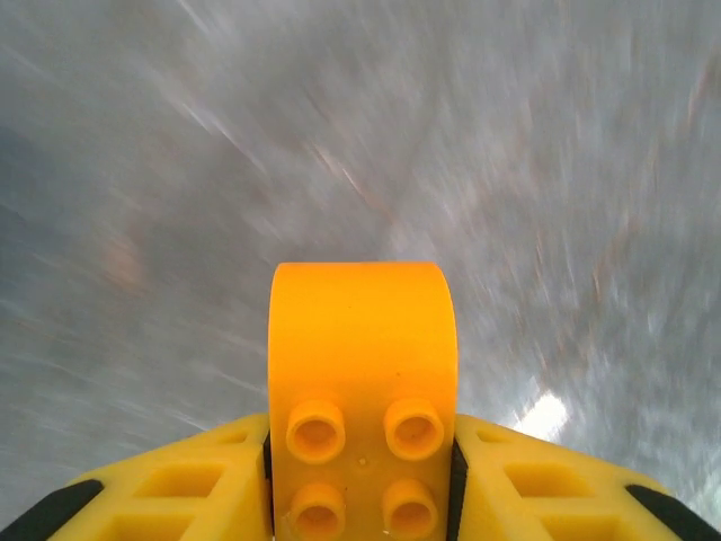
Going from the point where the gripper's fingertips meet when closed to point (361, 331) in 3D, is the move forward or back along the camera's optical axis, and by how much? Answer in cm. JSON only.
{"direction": "back", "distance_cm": 1.8}

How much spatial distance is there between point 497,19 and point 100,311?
0.184 metres

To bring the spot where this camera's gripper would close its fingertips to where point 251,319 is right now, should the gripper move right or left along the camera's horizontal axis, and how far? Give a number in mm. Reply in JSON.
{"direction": "left", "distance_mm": 39}

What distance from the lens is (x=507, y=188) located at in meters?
0.167

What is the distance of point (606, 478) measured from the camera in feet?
0.210

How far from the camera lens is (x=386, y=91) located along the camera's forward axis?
0.165 m

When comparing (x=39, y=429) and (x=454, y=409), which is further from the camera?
(x=39, y=429)

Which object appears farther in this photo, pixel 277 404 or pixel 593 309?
pixel 593 309

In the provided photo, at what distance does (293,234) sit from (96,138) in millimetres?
81

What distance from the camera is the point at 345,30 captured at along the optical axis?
16.4 cm

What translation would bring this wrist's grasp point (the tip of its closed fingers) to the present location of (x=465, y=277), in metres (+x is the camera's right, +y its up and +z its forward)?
(0.040, 0.032, 0.073)

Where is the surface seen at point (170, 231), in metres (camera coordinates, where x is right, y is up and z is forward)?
(-0.068, 0.015, 0.163)

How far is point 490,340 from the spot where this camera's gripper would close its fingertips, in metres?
0.089

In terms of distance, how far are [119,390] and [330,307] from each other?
0.407ft

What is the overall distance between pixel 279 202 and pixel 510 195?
0.284ft

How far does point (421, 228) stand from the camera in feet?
0.544

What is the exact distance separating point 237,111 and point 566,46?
0.416 ft

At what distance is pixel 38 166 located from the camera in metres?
0.161

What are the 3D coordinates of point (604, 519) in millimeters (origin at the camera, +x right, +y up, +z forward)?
(32, -32, 57)

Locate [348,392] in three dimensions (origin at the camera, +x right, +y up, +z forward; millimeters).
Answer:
(-1, -20, 75)

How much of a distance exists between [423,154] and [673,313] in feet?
0.375

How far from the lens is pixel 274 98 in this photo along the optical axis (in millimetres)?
164

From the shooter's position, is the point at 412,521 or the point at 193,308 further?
the point at 193,308

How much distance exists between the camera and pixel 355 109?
165 millimetres

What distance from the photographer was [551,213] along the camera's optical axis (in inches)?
6.59
